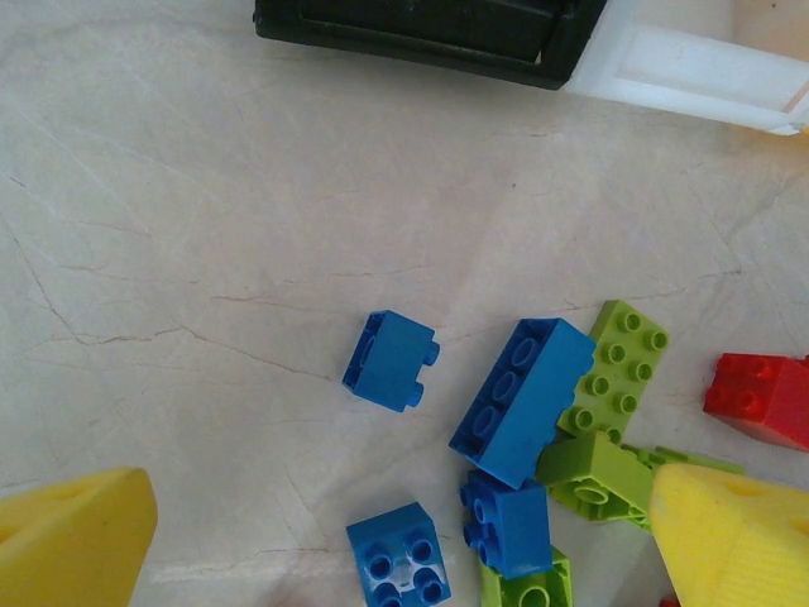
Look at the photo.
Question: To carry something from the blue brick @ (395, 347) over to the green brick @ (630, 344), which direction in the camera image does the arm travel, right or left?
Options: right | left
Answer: right

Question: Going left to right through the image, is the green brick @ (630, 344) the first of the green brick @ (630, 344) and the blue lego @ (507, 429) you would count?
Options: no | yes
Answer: no

